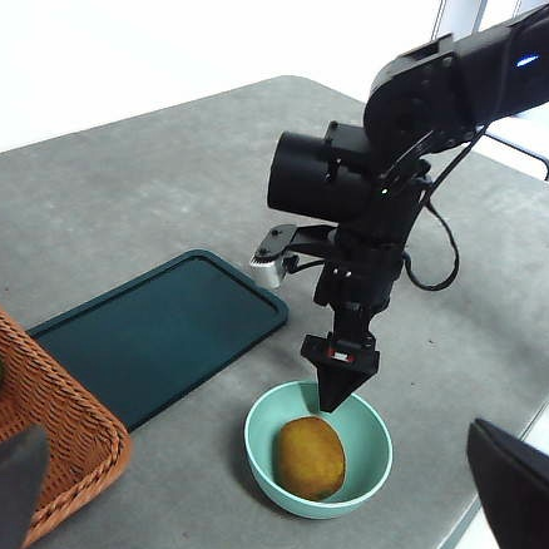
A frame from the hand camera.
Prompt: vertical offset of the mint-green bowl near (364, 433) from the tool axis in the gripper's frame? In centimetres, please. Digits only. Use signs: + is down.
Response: 20.8

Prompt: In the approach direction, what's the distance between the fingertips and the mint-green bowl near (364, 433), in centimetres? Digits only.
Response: 31.7

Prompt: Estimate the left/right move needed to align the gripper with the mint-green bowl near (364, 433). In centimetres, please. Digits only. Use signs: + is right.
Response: 8.9

